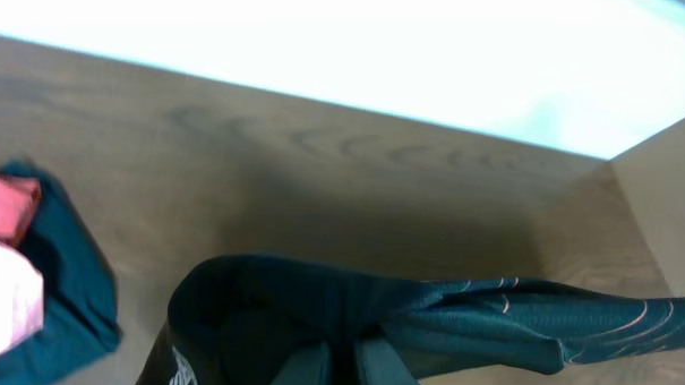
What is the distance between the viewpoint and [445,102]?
751 millimetres

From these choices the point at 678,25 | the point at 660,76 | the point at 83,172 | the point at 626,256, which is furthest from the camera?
the point at 626,256

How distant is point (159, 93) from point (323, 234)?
34.9cm

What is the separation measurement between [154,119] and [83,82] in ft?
0.381

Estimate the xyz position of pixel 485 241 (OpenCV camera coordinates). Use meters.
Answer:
(0.274, 0.095, 0.707)

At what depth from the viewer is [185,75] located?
0.624 meters

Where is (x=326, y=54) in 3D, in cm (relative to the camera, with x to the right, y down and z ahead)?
(-2.7, -22.9, 61.4)

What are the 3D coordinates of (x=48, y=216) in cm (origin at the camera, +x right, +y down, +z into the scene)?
(-34.4, 2.8, 42.3)

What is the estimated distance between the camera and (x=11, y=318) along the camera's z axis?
320 mm

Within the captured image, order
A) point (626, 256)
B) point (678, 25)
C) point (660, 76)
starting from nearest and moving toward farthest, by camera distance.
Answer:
point (678, 25), point (660, 76), point (626, 256)

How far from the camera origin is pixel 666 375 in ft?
2.375

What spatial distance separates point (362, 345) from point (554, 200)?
918mm

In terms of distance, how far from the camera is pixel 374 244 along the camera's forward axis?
0.612m

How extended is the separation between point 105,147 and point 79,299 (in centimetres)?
22.5

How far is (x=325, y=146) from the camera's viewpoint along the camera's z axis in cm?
66.7

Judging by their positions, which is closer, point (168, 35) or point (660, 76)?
point (168, 35)

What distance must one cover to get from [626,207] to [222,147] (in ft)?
3.280

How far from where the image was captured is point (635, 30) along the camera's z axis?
63.2 centimetres

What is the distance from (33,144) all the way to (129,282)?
232 millimetres

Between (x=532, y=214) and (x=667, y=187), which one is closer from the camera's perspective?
(x=532, y=214)

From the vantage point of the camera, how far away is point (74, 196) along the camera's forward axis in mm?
474

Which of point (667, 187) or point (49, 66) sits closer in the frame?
point (49, 66)

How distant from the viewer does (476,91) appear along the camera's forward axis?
729 mm
